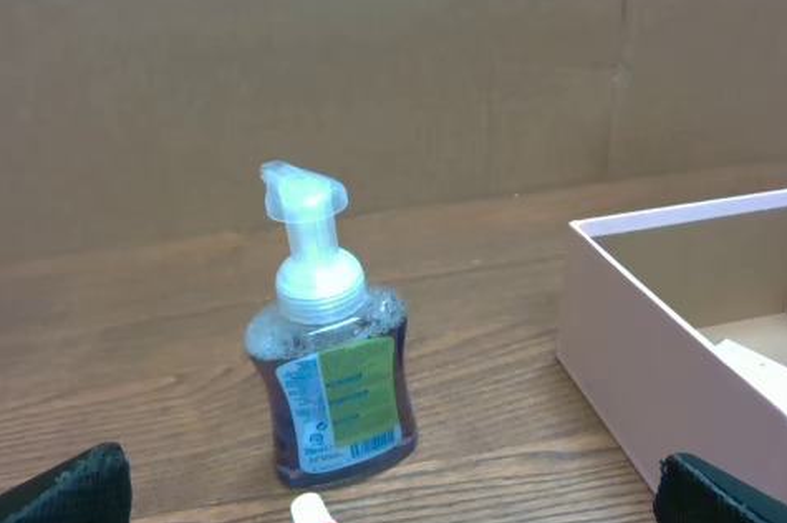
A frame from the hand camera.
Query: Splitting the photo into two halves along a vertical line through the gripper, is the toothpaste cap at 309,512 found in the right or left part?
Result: left
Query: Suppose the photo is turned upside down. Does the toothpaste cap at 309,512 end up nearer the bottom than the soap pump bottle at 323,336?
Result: no
